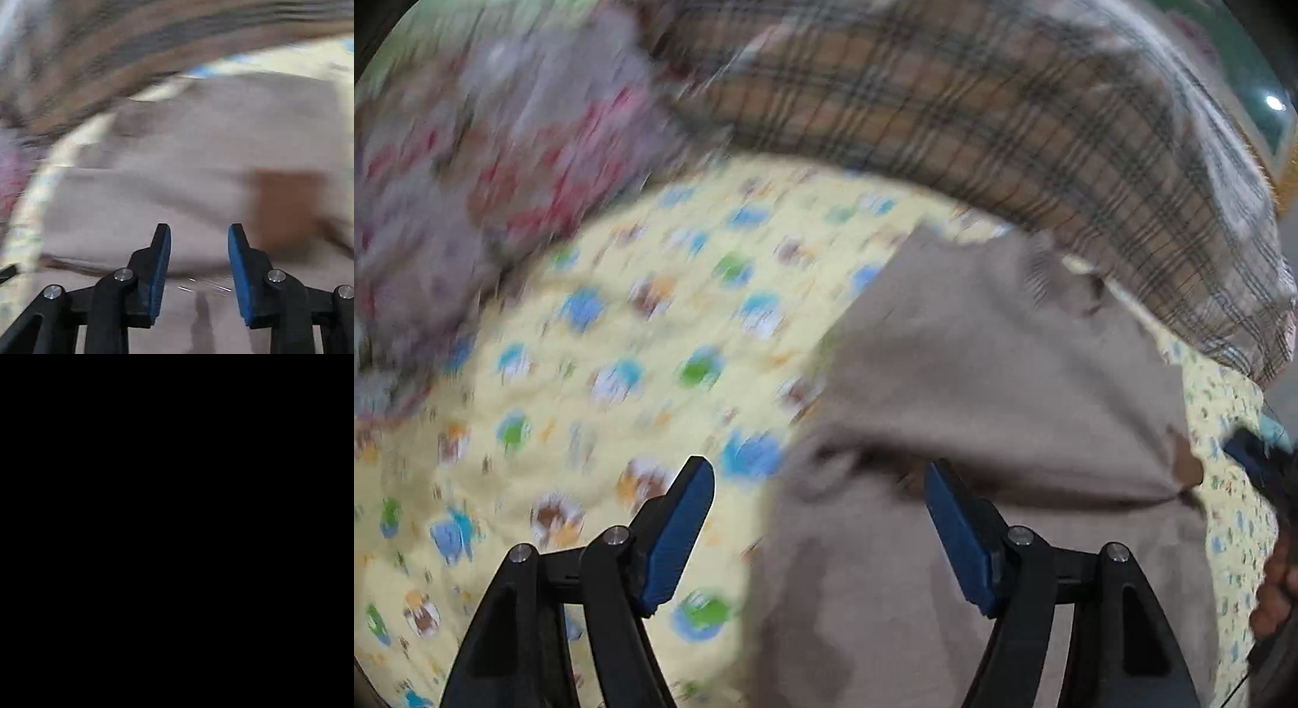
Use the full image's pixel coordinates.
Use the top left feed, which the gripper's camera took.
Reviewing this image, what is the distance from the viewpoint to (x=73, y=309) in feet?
0.224

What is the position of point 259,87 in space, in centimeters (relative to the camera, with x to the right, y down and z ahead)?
(9.6, -10.5, 25.4)

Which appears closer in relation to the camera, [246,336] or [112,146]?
[246,336]

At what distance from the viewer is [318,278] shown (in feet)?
0.482

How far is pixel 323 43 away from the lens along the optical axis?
0.789 ft

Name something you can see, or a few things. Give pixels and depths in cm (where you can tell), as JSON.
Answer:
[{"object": "sweater", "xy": [184, 162], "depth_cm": 26.8}, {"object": "brown ribbed cuff", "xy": [288, 209]}]

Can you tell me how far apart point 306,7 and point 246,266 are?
326 mm

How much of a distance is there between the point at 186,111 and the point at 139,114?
0.240 ft

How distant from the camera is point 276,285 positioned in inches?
2.74

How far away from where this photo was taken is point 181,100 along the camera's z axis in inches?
12.74

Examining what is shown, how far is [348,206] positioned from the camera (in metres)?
0.154

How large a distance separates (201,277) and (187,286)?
0.65 inches

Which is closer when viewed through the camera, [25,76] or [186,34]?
[186,34]

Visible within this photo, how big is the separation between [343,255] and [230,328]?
0.108 meters

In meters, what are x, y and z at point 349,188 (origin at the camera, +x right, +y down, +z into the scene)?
(0.141, 0.011, 0.159)

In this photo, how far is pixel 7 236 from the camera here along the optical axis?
0.489 meters

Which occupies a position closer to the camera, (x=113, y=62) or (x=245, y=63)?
(x=245, y=63)

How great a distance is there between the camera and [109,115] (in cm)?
44.2
